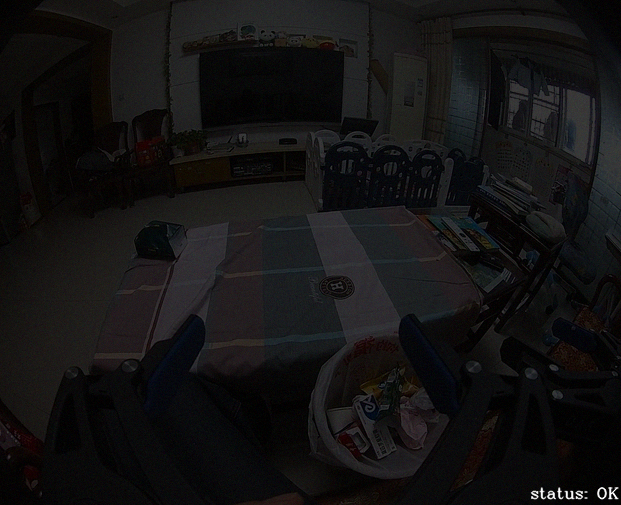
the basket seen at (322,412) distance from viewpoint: 0.30 meters
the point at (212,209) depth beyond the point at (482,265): 1.43 meters
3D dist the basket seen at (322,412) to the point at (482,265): 0.68 meters
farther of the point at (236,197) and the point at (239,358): The point at (236,197)
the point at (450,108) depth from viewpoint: 2.29 meters
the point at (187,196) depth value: 2.33 meters
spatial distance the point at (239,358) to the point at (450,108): 3.49 meters
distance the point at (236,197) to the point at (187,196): 0.59 meters
